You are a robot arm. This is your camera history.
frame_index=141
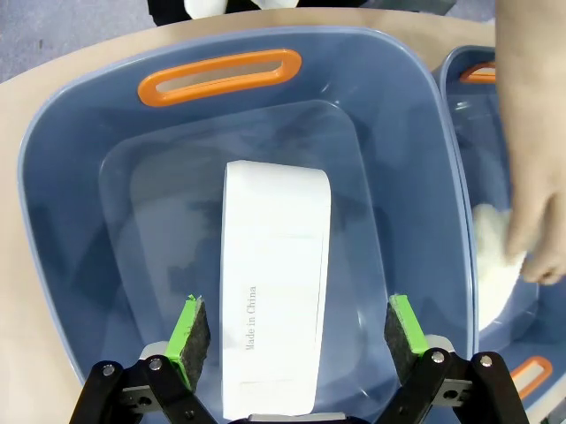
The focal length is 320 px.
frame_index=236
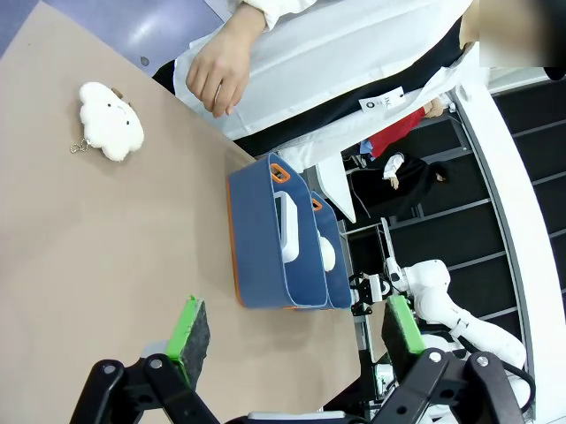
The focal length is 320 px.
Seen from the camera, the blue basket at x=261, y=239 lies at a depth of 51.1cm.
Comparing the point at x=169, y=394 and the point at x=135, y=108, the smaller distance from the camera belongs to the point at x=169, y=394.
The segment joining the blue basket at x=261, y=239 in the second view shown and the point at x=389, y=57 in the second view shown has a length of 42.2cm.
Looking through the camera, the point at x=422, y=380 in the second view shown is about 8.1cm away.
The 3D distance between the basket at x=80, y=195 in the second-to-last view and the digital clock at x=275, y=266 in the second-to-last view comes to 12.0cm.
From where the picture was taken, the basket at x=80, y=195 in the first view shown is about 16.0cm away.
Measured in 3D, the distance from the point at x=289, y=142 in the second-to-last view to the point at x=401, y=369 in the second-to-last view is 15.7cm.
